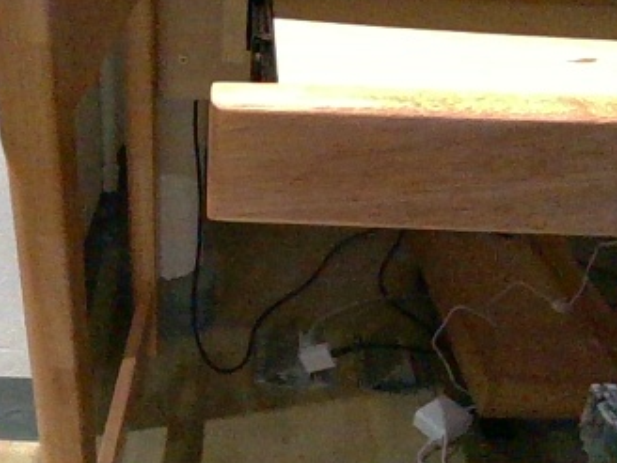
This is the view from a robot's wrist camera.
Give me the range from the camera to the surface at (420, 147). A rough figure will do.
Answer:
26 cm
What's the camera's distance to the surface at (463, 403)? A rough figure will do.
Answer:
113 cm
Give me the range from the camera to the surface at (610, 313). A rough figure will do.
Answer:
121 cm
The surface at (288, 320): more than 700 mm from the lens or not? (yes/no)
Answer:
yes
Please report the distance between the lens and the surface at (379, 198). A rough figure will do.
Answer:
27 cm
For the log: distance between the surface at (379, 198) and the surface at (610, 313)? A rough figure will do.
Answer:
105 cm
